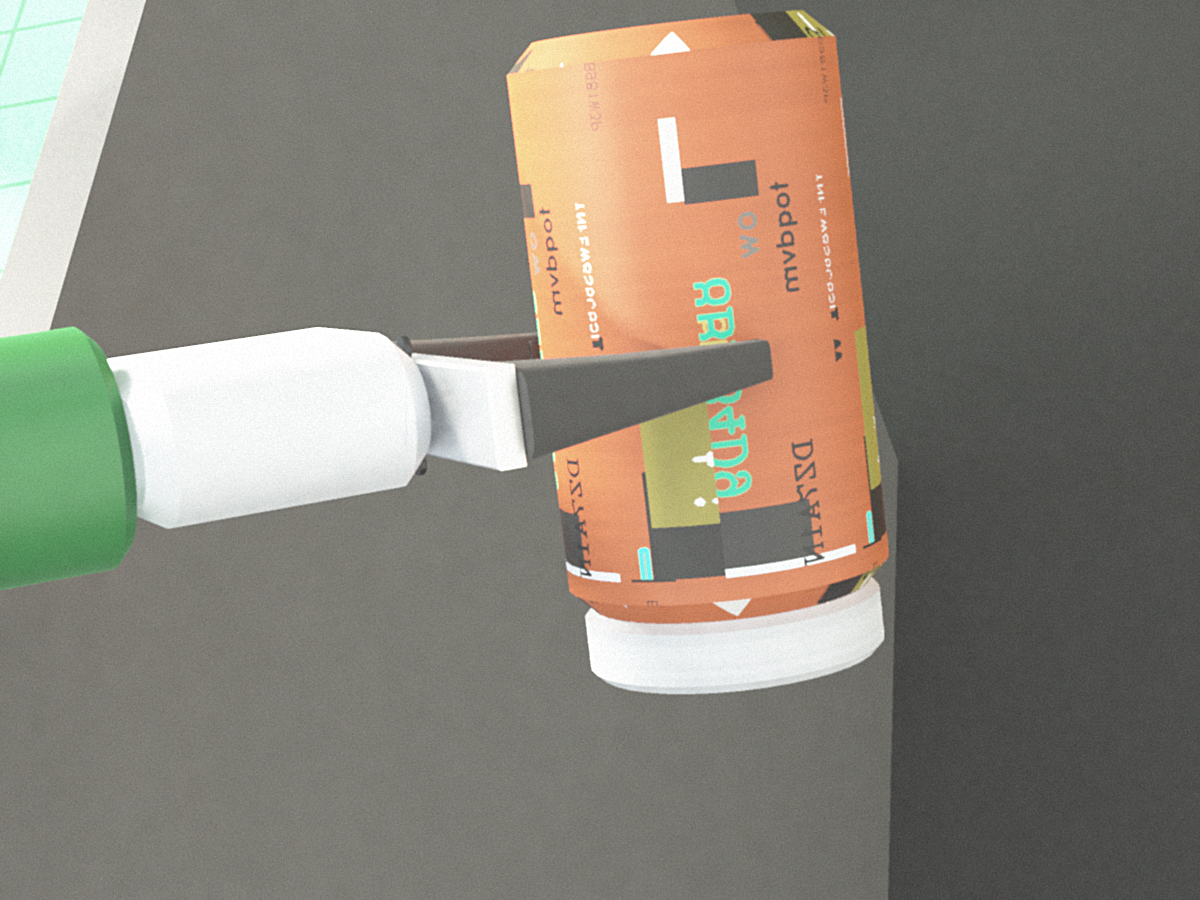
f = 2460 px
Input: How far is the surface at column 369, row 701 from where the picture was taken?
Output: Around 809 millimeters.
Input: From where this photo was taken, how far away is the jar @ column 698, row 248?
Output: It's about 494 millimeters away.
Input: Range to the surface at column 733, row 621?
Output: 508 millimeters, roughly.
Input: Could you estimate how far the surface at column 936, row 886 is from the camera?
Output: It's 1566 millimeters away.
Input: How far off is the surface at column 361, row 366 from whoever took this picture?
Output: Its depth is about 468 millimeters.
